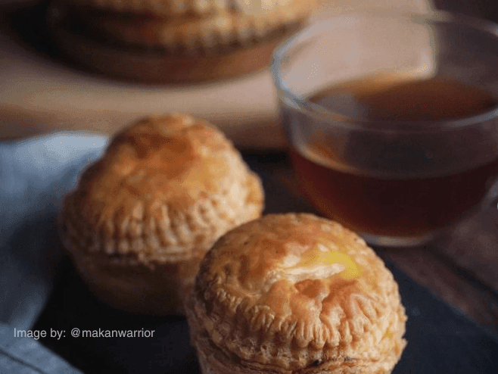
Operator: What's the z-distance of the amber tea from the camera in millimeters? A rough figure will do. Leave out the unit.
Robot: 403
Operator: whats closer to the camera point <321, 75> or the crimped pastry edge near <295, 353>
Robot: crimped pastry edge near <295, 353>
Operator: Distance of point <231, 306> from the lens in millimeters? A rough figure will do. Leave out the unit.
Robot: 339
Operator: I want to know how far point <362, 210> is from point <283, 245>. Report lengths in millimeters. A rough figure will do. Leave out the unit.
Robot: 82
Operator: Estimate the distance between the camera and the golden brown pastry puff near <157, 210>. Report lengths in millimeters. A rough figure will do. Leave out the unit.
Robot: 388
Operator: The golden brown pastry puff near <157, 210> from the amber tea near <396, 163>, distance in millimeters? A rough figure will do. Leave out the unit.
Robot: 96
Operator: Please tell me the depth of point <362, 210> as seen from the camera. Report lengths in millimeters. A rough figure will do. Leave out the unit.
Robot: 424
